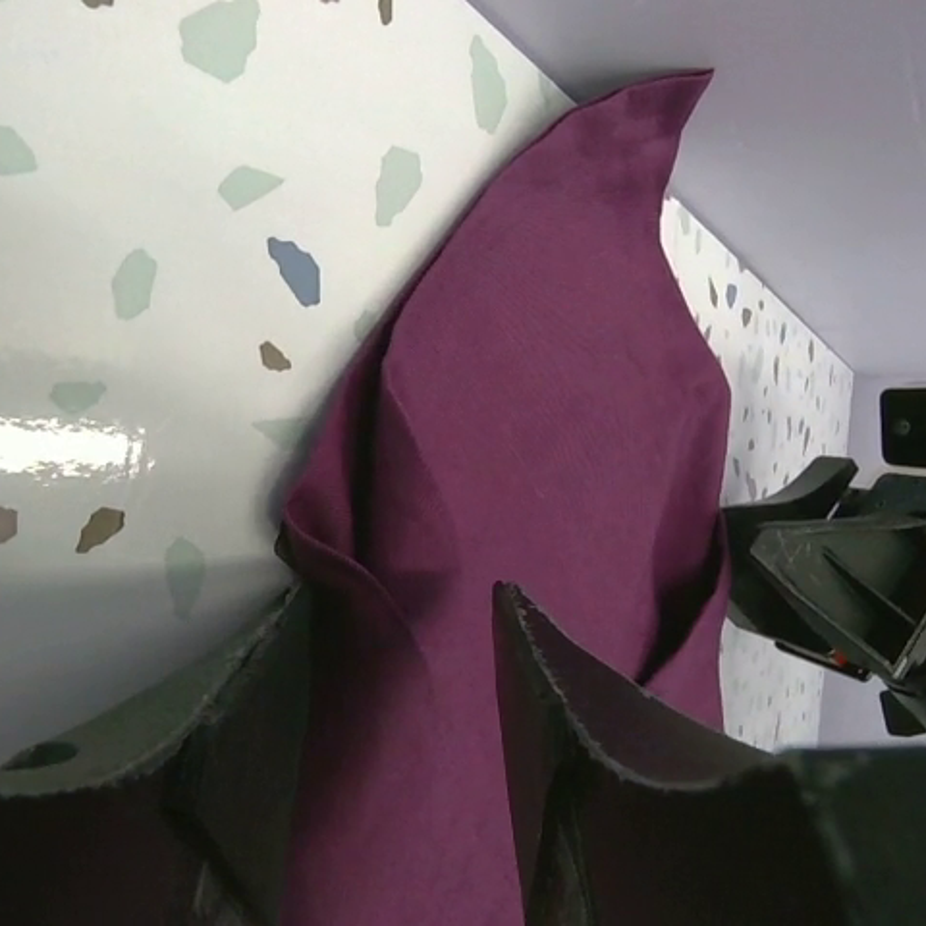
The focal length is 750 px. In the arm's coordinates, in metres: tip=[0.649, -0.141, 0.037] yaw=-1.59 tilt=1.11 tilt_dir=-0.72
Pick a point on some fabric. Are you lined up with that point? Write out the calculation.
Fabric: at (521, 433)
Where the gripper would land, going straight down: (387, 590)
Gap right in the image ≈ 0.063 m
Gap up in the image ≈ 0.029 m
Image right, in the arm's axes = (cos(yaw), sin(yaw)) = (cos(-1.59), sin(-1.59)) = (-0.019, -1.000)
Image up, in the arm's axes = (-sin(yaw), cos(yaw)) = (1.000, -0.019)
Move = gap right · image right + gap up · image up = 0.063 · (-0.019, -1.000) + 0.029 · (1.000, -0.019) = (0.028, -0.064) m
Goal = tip + move = (0.649, -0.141) + (0.028, -0.064) = (0.677, -0.205) m
Length of the move = √(0.028² + (-0.064)²) = 0.070 m
Lined up (within 0.02 m)? 0.070 ≥ 0.02, so no
